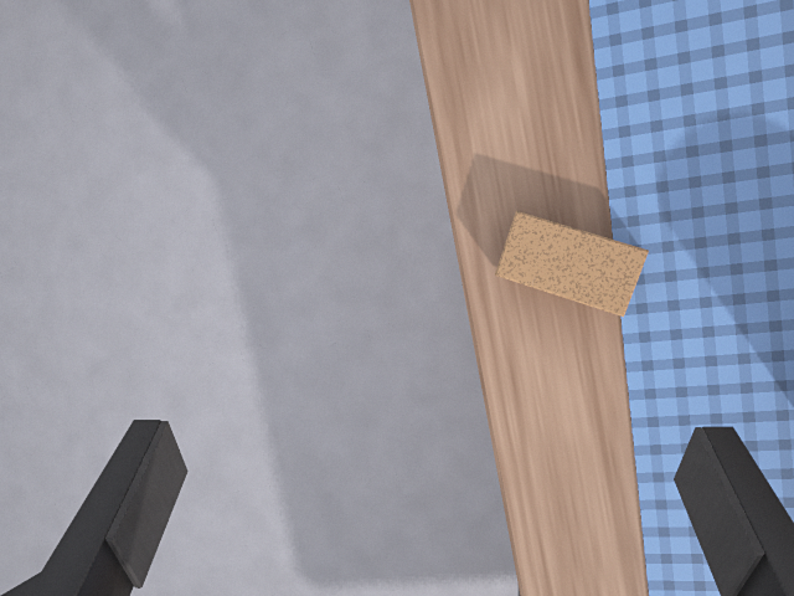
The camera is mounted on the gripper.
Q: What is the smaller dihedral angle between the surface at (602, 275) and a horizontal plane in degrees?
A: 0
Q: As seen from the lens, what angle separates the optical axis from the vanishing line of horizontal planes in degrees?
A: 75
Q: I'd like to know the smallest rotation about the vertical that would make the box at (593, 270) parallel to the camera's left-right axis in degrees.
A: 17
